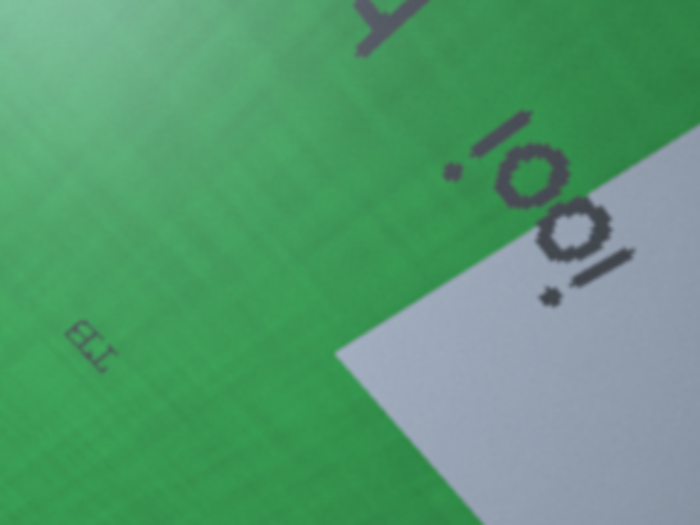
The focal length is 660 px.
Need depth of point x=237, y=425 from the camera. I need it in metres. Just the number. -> 0.123
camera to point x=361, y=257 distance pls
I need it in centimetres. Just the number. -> 10.9
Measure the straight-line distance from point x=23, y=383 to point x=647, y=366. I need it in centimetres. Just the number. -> 11.3
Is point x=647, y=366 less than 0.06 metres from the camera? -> No
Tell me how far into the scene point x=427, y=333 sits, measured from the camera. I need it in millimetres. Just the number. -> 112
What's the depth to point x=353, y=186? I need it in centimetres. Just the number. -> 10.4
